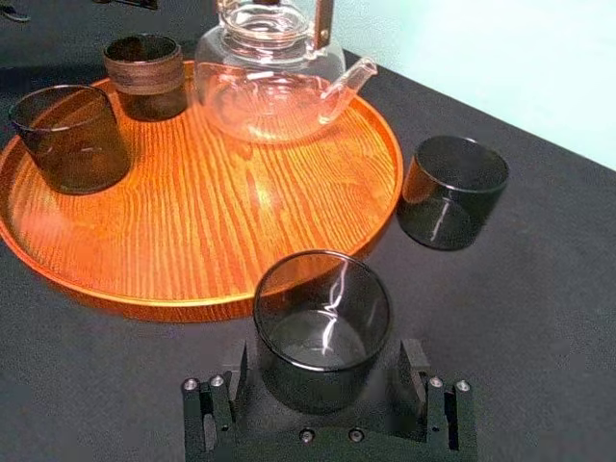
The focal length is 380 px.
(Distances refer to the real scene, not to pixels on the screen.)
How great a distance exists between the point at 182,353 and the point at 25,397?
0.080 metres

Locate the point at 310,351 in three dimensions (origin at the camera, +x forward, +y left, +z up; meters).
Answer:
(0.220, 0.000, -0.067)

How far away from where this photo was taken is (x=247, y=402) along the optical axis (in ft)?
0.660

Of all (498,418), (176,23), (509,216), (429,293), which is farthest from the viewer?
(176,23)

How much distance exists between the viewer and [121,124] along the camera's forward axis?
0.369 metres

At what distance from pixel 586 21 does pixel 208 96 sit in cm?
34.3

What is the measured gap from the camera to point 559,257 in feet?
0.930

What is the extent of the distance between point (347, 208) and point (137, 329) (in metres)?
0.173

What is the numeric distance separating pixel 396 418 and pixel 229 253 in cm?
14.8

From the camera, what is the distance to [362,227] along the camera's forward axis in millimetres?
288

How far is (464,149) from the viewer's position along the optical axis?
0.286 metres

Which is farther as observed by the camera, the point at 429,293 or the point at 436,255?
the point at 436,255

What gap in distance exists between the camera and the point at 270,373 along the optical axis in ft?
0.600

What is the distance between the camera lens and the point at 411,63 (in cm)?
48.0

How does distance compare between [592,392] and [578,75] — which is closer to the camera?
[592,392]

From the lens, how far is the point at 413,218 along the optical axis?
28.0 centimetres

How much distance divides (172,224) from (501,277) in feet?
0.792

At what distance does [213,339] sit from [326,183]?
0.161 m

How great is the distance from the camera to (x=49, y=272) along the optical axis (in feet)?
0.747

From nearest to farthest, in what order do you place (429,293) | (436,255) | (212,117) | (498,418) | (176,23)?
(498,418), (429,293), (436,255), (212,117), (176,23)

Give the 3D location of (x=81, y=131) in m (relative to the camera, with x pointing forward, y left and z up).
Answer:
(0.263, 0.160, 0.074)

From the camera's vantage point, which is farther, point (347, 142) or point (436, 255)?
point (347, 142)

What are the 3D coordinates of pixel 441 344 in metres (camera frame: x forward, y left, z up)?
(0.229, -0.080, -0.065)
